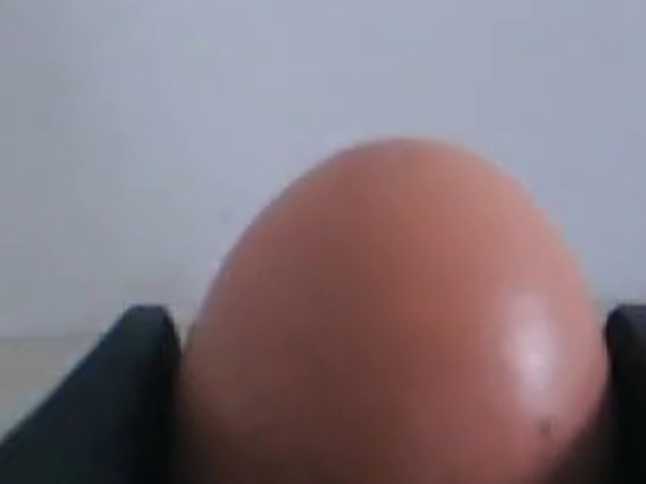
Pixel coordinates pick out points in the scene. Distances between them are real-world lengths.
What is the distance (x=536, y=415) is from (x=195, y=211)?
20.05 inches

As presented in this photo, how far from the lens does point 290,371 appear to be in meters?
0.096

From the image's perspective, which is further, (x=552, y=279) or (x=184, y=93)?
(x=184, y=93)

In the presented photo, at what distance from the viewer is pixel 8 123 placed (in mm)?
572

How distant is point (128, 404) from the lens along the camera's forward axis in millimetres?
101

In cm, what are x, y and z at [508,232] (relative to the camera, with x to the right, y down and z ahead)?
(1.7, -0.1, 10.4)

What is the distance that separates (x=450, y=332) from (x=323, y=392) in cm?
1.1

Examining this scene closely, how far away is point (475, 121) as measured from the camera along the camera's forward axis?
56.2 cm

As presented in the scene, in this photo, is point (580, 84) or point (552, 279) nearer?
point (552, 279)

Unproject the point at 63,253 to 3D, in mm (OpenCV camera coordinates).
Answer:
(-134, 5, 612)

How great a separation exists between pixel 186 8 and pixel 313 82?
0.232ft

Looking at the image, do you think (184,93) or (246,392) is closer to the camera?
(246,392)

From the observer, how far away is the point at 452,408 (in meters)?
0.093

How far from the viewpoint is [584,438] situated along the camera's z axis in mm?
100

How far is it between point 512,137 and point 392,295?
1.581 feet

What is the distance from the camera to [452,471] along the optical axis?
9.3cm

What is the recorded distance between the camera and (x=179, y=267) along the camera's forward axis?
2.021 feet

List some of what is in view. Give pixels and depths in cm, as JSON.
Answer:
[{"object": "brown egg", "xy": [394, 411], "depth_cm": 9.3}]
